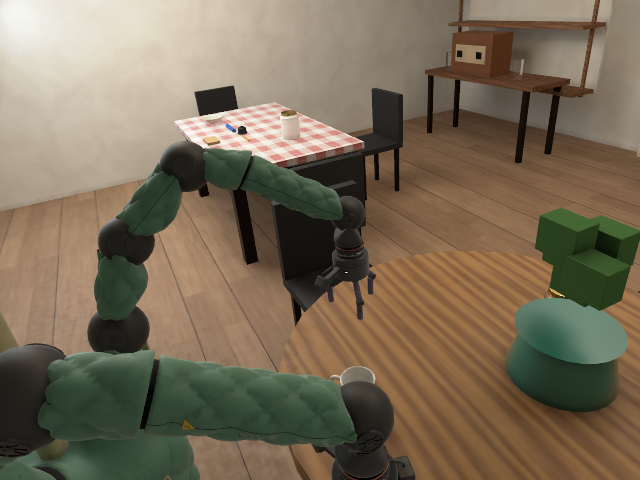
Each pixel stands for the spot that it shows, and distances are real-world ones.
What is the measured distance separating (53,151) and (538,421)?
204.56 inches

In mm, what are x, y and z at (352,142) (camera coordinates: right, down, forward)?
(236, -707, 3330)

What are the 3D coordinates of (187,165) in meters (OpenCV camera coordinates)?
(-0.250, -0.141, 0.868)

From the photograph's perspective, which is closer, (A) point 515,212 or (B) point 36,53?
(A) point 515,212

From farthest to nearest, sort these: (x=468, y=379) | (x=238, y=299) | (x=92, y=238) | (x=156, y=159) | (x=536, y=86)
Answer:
(x=156, y=159) > (x=536, y=86) > (x=92, y=238) > (x=238, y=299) > (x=468, y=379)

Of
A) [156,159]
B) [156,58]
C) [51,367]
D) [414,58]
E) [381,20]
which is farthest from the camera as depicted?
[414,58]

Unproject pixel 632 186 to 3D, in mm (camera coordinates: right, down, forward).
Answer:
(2736, -468, 4019)

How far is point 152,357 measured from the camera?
17.50 inches

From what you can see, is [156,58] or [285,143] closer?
[285,143]

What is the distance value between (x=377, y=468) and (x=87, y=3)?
5.253 meters

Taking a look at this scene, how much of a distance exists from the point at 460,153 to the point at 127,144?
373.4cm

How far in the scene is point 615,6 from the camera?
4521mm

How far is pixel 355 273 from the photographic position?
40.29 inches

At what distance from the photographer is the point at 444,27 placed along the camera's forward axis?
6285 millimetres

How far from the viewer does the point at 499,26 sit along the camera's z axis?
4.959 metres

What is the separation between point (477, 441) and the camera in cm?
108.7

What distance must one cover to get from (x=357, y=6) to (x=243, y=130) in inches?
114.86

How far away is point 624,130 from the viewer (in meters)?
4.780

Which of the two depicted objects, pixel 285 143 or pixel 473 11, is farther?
pixel 473 11

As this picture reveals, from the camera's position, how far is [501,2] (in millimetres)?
5237

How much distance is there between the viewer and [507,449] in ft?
3.485

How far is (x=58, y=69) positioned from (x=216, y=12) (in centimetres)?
172.3

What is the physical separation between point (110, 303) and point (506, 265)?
138.9cm
